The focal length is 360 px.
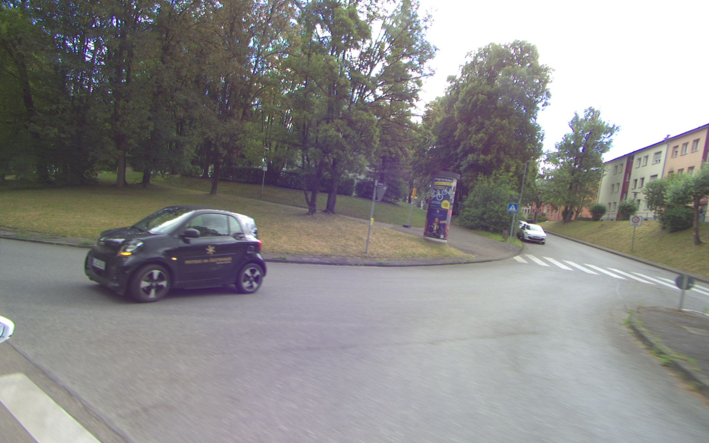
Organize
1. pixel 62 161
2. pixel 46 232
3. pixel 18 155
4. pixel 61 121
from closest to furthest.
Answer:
pixel 46 232 → pixel 61 121 → pixel 18 155 → pixel 62 161

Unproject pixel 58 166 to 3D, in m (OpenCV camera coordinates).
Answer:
(-18.57, -3.89, 22.70)

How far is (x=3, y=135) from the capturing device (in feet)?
66.3

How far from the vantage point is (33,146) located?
73.4ft

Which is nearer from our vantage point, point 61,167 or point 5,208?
point 5,208

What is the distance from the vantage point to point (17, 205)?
15.3 metres

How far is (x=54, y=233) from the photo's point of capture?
37.6 feet

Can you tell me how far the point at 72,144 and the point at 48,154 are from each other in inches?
57.0

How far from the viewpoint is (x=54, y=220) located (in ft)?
42.2

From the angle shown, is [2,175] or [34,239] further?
[2,175]

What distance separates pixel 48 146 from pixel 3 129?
254 cm

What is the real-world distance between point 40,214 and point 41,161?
16110 mm

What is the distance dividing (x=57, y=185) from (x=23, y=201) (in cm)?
1031

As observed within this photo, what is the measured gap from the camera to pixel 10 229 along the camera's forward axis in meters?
11.7

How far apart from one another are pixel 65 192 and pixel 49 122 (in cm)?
399

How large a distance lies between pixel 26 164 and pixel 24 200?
707 centimetres

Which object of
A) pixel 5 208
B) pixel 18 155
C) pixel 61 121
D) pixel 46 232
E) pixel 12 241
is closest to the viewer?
pixel 12 241

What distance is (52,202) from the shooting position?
16832 mm

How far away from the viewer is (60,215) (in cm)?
1375

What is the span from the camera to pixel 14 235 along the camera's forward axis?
35.2 feet

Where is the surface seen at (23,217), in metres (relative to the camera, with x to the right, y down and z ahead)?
(-11.86, -0.46, 12.98)

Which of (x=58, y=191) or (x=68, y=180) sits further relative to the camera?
(x=68, y=180)

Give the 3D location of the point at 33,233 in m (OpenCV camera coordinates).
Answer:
(-9.99, 0.05, 11.29)
